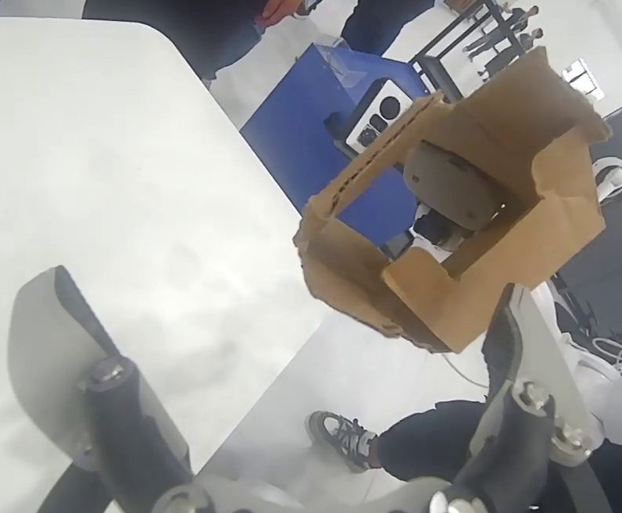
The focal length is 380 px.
the spot at (473, 112) or the spot at (384, 340) nearer camera: The spot at (473, 112).
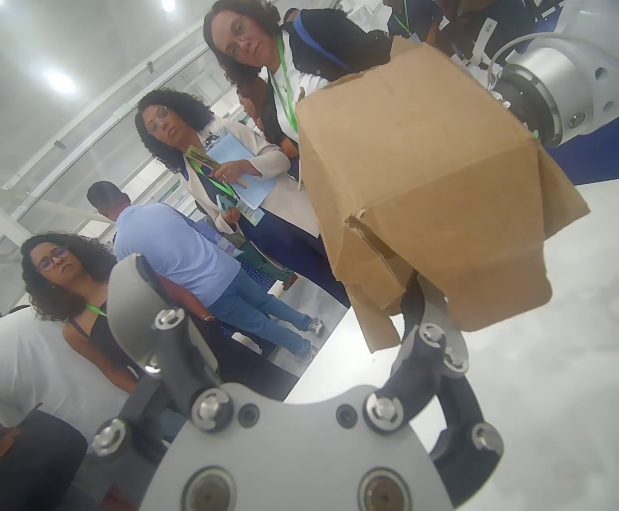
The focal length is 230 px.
the spot at (542, 129) or the spot at (174, 99) nearer camera: The spot at (542, 129).
